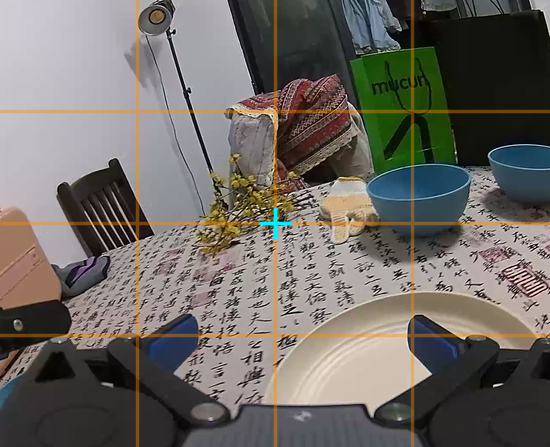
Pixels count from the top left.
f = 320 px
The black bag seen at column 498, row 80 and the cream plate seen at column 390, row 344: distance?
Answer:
Approximately 580 millimeters
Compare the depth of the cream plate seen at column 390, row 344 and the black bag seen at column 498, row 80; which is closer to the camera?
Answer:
The cream plate
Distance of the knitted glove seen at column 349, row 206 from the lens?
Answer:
Approximately 540 millimeters
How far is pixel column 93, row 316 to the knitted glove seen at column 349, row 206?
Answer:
Approximately 492 millimeters
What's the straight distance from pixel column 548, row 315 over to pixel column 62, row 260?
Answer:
Approximately 1087 millimeters
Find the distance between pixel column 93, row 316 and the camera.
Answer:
Approximately 489 millimeters
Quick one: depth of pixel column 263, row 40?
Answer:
Approximately 1867 millimeters
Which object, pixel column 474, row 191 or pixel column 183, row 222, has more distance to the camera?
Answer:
Pixel column 183, row 222
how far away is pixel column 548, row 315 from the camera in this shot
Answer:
Approximately 207 millimeters
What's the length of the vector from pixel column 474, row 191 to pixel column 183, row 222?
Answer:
Approximately 1654 millimeters
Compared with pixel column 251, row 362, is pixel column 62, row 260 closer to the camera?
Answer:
No
